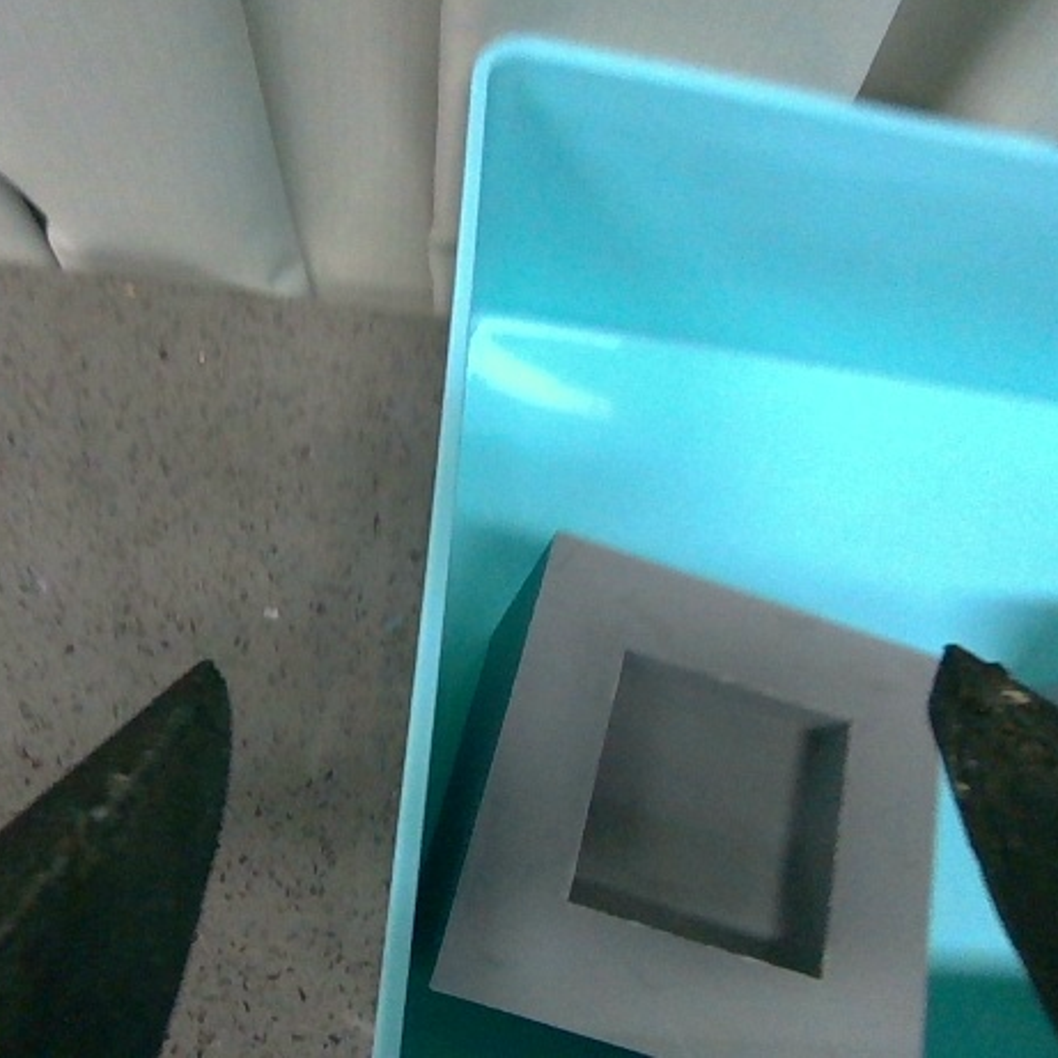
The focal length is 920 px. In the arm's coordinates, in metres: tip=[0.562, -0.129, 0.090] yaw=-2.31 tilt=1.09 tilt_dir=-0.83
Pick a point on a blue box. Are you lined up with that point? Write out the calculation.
Blue box: at (868, 368)
Going straight down, the gripper lands at: (461, 844)
Error right in the picture ≈ 0.151 m
Error up in the picture ≈ 0.183 m
Picture right, in the arm's axes = (cos(yaw), sin(yaw)) = (cos(-2.31), sin(-2.31)) = (-0.674, -0.739)
Picture up, in the arm's axes = (-sin(yaw), cos(yaw)) = (0.739, -0.674)
Move = error right · picture right + error up · picture up = 0.151 · (-0.674, -0.739) + 0.183 · (0.739, -0.674) = (0.033, -0.235) m
Target = tip + move = (0.562, -0.129) + (0.033, -0.235) = (0.595, -0.364) m
Length of the move = √(0.033² + (-0.235)²) = 0.237 m
Lined up (within 0.02 m)? 0.237 ≥ 0.02, so no
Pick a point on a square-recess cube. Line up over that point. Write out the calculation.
Square-recess cube: at (696, 868)
Going straight down, the gripper lands at: (461, 844)
Error right in the picture ≈ 0.049 m
Error up in the picture ≈ 0.000 m
Picture right, in the arm's axes = (cos(yaw), sin(yaw)) = (cos(-2.31), sin(-2.31)) = (-0.674, -0.739)
Picture up, in the arm's axes = (-sin(yaw), cos(yaw)) = (0.739, -0.674)
Move = error right · picture right + error up · picture up = 0.049 · (-0.674, -0.739) + 0.000 · (0.739, -0.674) = (-0.033, -0.036) m
Target = tip + move = (0.562, -0.129) + (-0.033, -0.036) = (0.529, -0.165) m
Length of the move = √((-0.033)² + (-0.036)²) = 0.049 m
Lined up to begin with (within 0.02 m)? 0.049 ≥ 0.02, so no
